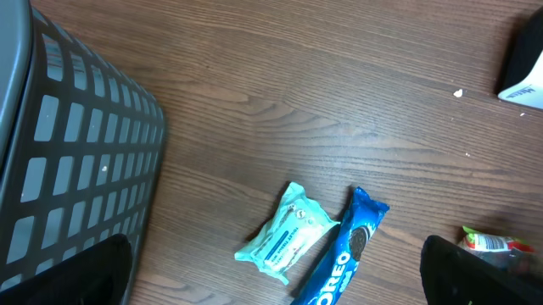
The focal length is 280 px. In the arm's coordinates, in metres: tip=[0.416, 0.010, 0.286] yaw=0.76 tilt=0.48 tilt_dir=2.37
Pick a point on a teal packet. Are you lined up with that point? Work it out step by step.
Teal packet: pixel (300, 223)
Where the gripper would land: (276, 181)
Error right in the image ≈ 0.032 m
Error up in the image ≈ -0.052 m
Image right, in the arm's axes = (cos(yaw), sin(yaw)) = (cos(0.76), sin(0.76)) = (0.725, 0.689)
Image up, in the arm's axes = (-sin(yaw), cos(yaw)) = (-0.689, 0.725)
Move = error right × image right + error up × image up = 0.032 × (0.725, 0.689) + (-0.052) × (-0.689, 0.725) = (0.059, -0.016) m
New position = tip + move = (0.416, 0.010) + (0.059, -0.016) = (0.475, -0.006) m
Length of the move = √(0.059² + (-0.016)²) = 0.061 m
Lined up (within 0.02 m)? 0.061 ≥ 0.02, so no
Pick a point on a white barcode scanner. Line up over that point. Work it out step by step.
White barcode scanner: pixel (521, 92)
Where the gripper would land: (276, 181)
Error right in the image ≈ 0.303 m
Error up in the image ≈ 0.118 m
Image right, in the arm's axes = (cos(yaw), sin(yaw)) = (cos(0.76), sin(0.76)) = (0.725, 0.689)
Image up, in the arm's axes = (-sin(yaw), cos(yaw)) = (-0.689, 0.725)
Move = error right × image right + error up × image up = 0.303 × (0.725, 0.689) + 0.118 × (-0.689, 0.725) = (0.138, 0.294) m
New position = tip + move = (0.416, 0.010) + (0.138, 0.294) = (0.554, 0.304) m
Length of the move = √(0.138² + 0.294²) = 0.325 m
Lined up before moving (within 0.02 m)? 0.325 ≥ 0.02, so no
